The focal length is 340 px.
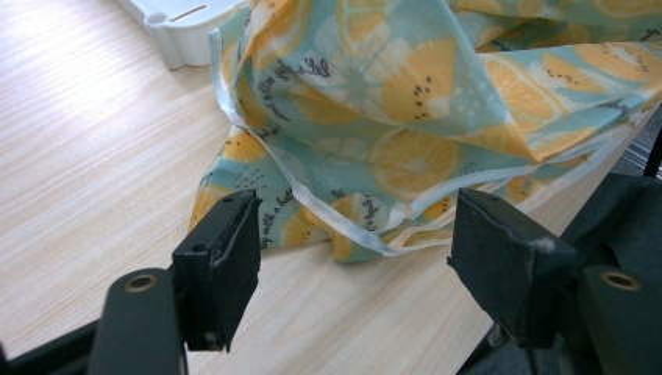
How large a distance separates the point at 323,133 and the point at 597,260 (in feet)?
0.801

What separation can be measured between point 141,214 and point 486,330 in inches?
7.53

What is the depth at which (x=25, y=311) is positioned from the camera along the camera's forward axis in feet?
0.526

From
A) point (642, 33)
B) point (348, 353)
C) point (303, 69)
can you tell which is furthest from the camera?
point (642, 33)

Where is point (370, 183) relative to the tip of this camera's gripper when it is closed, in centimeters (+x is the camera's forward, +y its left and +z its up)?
(6.2, -1.1, 1.0)

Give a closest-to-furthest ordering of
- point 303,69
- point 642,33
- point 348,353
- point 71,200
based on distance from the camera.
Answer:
point 303,69 < point 348,353 < point 71,200 < point 642,33

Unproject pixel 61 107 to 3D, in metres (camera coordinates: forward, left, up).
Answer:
(0.229, 0.184, 0.055)

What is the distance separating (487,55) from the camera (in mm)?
148

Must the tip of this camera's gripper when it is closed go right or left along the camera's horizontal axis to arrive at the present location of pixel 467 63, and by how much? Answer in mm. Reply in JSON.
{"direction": "right", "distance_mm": 27}

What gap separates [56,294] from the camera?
0.165 m

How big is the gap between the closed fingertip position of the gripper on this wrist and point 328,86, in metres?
0.042

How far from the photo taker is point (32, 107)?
0.749 feet

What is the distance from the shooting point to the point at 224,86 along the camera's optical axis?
7.51 inches

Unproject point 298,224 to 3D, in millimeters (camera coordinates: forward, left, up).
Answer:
(171, 16, -18)

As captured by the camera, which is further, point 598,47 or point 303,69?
point 598,47

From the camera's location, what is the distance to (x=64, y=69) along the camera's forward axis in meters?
0.249

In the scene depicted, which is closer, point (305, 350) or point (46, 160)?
point (305, 350)

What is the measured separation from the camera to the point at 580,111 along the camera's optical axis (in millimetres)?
125

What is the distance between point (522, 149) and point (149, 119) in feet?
0.729

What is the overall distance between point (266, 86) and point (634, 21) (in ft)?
0.891

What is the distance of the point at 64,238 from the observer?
180 mm

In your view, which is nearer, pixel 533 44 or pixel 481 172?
pixel 481 172

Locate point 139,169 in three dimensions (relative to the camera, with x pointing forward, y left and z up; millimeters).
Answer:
(205, 116, 11)

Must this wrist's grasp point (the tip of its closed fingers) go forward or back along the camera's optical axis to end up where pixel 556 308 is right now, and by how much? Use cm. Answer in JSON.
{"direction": "back", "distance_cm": 4.6}

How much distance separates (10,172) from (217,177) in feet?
0.468

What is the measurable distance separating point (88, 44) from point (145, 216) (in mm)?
174

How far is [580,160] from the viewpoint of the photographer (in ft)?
0.694
